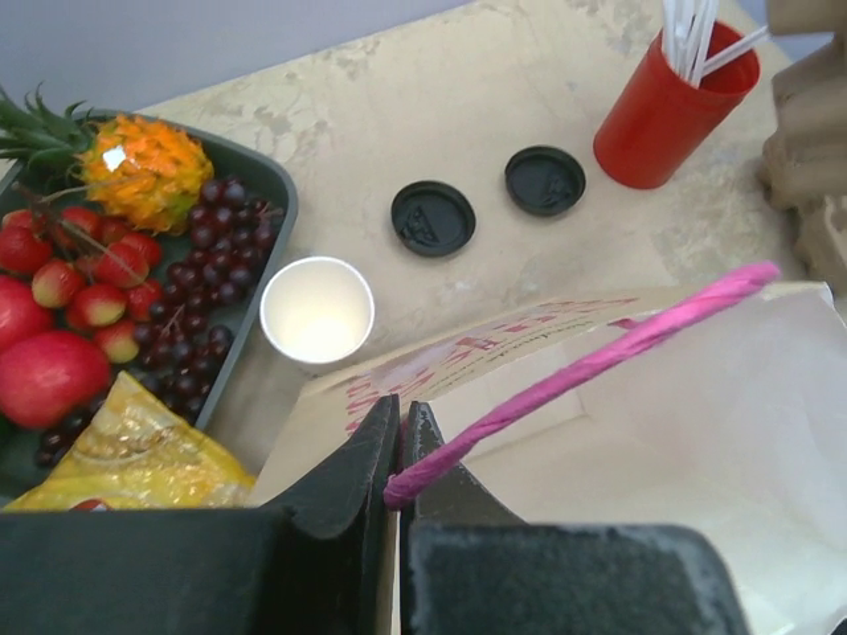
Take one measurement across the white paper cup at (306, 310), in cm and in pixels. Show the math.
True size ≈ 8.8 cm
Edges: (260, 310), (373, 310)
Size in pixels = 373 − 260 = 113 px
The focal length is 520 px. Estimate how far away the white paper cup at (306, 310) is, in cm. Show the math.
Distance = focal length × true size / size in pixels = 520 × 8.8 / 113 = 40.5 cm
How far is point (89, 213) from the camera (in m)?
0.460
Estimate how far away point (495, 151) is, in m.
0.616
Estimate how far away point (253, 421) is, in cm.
47.4
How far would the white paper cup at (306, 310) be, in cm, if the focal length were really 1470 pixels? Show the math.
Distance = focal length × true size / size in pixels = 1470 × 8.8 / 113 = 114.5 cm
